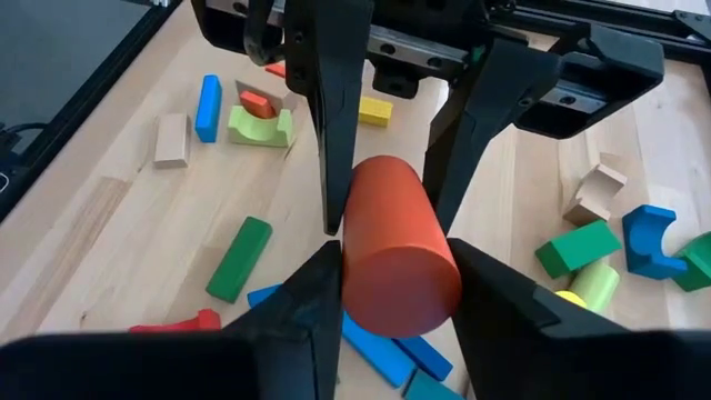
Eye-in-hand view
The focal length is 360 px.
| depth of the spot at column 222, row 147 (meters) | 0.388 |
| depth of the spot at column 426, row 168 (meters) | 0.153 |
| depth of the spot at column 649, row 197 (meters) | 0.379 |
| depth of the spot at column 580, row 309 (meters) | 0.065 |
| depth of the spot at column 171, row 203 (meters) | 0.353 |
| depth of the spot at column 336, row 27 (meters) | 0.121 |
